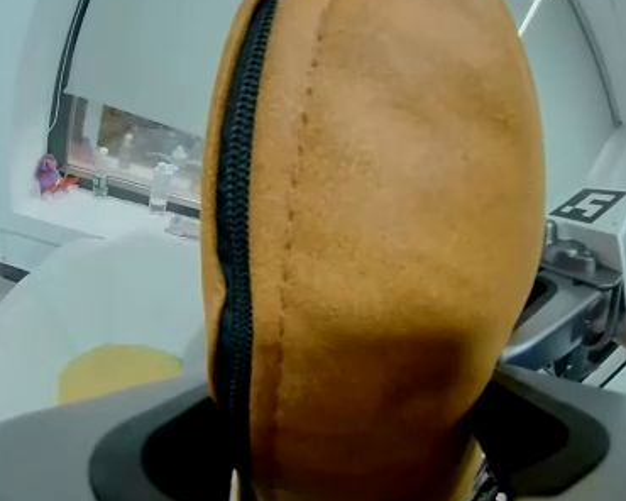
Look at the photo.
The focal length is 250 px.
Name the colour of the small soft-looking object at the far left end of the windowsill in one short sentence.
It is purple.
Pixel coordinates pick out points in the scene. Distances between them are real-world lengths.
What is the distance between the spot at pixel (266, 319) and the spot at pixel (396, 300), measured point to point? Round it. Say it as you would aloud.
three centimetres
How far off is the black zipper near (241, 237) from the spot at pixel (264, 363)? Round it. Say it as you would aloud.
three centimetres
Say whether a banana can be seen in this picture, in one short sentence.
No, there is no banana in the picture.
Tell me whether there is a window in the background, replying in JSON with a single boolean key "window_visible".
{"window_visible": true}
